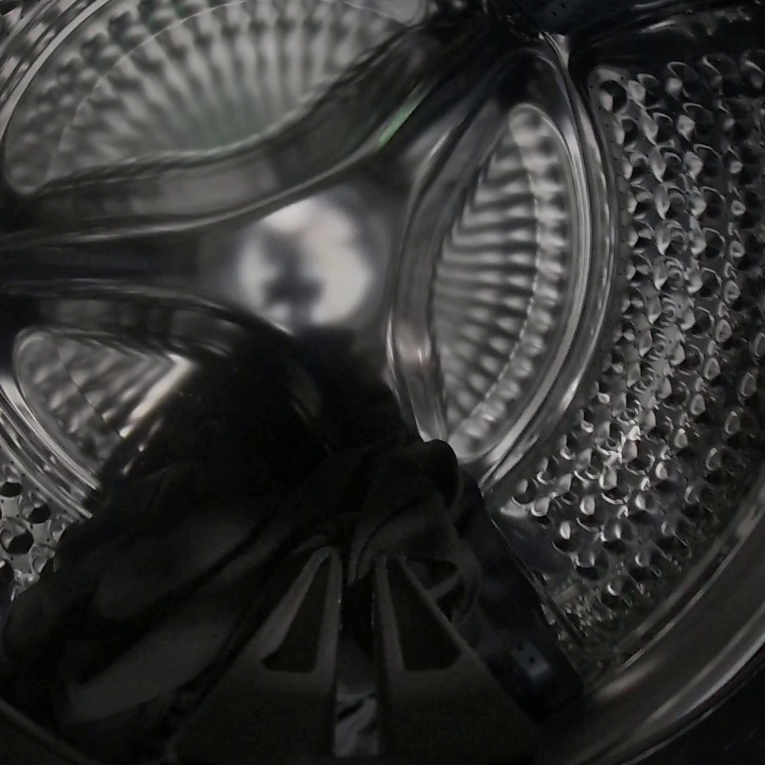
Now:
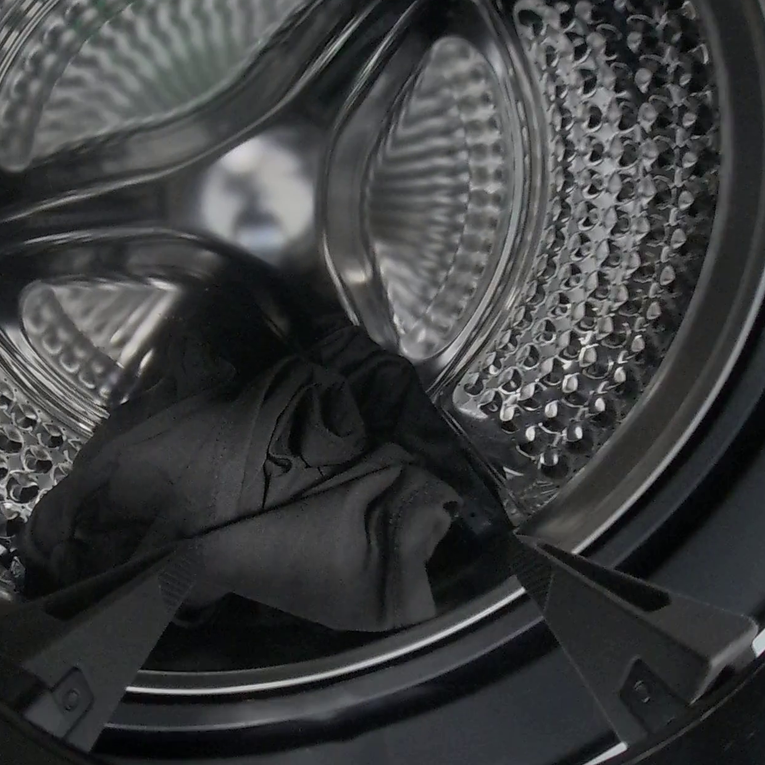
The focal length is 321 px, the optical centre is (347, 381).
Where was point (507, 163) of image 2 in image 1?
[572, 247]
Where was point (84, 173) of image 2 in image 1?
[109, 208]
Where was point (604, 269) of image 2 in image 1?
[678, 374]
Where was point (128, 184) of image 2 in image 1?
[157, 231]
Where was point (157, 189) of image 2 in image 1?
[188, 243]
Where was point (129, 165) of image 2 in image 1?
[161, 206]
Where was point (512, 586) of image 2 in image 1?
[591, 762]
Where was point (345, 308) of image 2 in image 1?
[397, 400]
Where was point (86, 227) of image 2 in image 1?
[98, 275]
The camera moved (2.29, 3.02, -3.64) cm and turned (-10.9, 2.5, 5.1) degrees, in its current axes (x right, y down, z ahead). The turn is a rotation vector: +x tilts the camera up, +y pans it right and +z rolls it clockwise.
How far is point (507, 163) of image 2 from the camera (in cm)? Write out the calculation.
Same point in image 1: (572, 247)
Lens distortion: too large to triangulate
Estimated depth ≈ 25.7 cm
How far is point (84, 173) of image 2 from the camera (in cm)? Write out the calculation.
Same point in image 1: (109, 208)
Lens distortion: too large to triangulate
Estimated depth ≈ 14.6 cm
